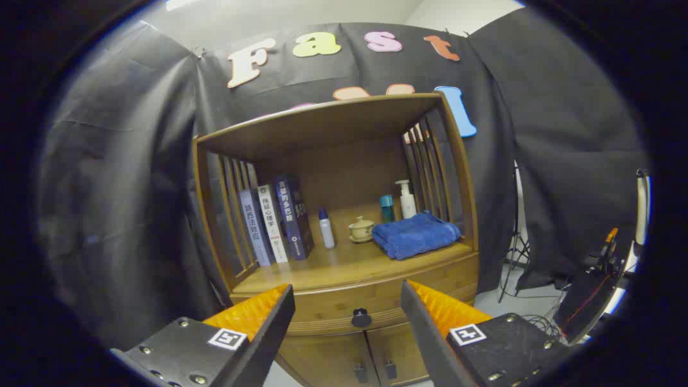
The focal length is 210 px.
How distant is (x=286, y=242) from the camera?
2.084ft

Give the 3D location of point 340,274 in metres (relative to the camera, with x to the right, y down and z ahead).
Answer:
(-0.008, 0.204, 0.431)

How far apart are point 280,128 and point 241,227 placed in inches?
12.99

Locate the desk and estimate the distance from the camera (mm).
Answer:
(344, 265), 482 mm

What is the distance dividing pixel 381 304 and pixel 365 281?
2.78 inches

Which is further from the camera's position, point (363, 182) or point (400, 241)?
point (363, 182)

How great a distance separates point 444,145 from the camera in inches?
31.89

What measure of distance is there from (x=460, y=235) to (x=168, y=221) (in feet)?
3.232

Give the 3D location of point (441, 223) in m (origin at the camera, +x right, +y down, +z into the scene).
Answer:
(0.254, 0.086, 0.501)

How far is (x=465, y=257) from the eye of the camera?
382 millimetres

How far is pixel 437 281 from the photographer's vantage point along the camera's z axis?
0.373 metres

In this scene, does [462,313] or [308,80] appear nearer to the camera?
[462,313]

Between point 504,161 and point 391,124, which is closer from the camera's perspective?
point 391,124

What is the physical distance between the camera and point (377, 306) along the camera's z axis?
0.369 m

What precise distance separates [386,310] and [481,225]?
799 mm

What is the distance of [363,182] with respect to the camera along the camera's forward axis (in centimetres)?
78.1

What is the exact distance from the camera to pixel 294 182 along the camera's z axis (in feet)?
2.274

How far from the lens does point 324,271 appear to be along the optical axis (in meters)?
0.463
